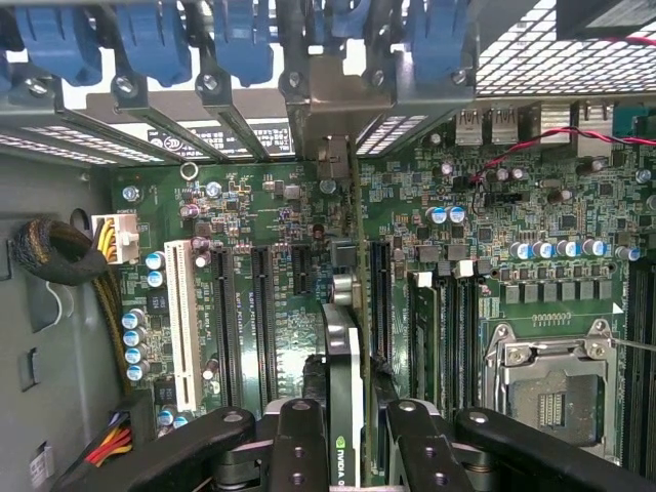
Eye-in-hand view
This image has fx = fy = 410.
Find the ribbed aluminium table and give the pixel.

ribbed aluminium table not found

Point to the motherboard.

(255, 215)

